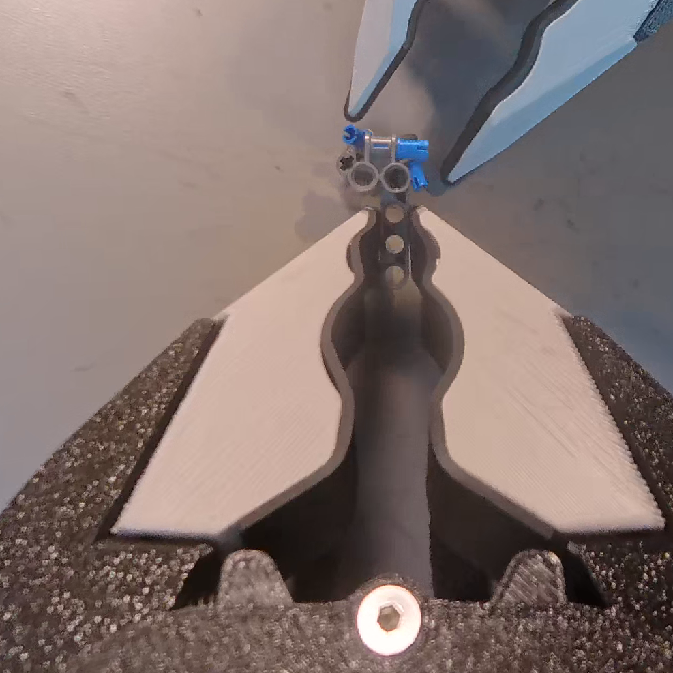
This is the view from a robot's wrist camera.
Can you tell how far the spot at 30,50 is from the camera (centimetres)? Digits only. 14.5
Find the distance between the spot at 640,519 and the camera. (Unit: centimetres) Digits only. 6.4
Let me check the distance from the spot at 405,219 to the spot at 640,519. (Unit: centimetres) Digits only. 9.2
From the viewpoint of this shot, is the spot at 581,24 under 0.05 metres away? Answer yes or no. No.
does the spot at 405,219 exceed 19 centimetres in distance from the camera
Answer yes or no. No.
